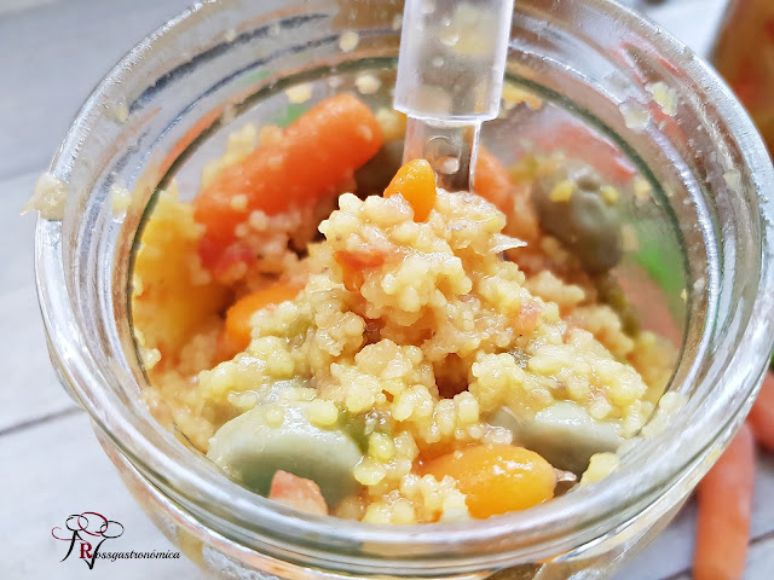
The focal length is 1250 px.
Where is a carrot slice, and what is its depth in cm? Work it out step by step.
Location: (288, 172)
Edge pixels: (203, 237), (373, 114)
Size in pixels = √((373 - 203)² + (237 - 114)²) = 210 px
Physical size ≈ 3.0 cm
Distance = focal length · physical size / size in pixels = 1250 · 3.0 / 210 = 17.9 cm
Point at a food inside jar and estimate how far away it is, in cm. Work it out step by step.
Location: (393, 326)
Edge pixels: (136, 279), (665, 373)
Size in pixels = √((665 - 136)² + (373 - 279)²) = 537 px
Physical size ≈ 6.6 cm
Distance = focal length · physical size / size in pixels = 1250 · 6.6 / 537 = 15.4 cm
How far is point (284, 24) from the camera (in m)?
0.18
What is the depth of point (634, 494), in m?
0.14
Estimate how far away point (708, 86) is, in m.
0.17
